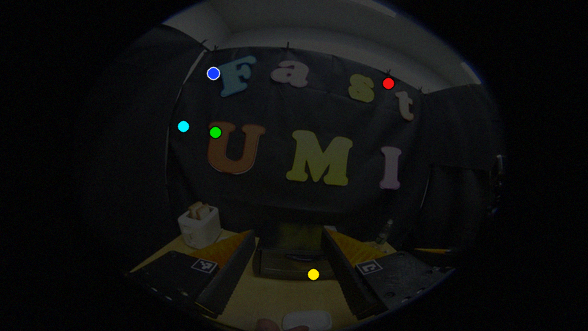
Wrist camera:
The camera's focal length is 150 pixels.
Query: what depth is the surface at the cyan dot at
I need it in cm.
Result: Approx. 62 centimeters
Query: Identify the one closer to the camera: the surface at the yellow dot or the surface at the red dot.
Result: The surface at the yellow dot
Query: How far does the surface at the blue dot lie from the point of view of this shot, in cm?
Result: Approx. 63 centimeters
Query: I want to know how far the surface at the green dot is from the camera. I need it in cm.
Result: Approx. 69 centimeters
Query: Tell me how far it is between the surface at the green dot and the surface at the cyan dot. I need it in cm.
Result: Approx. 21 centimeters
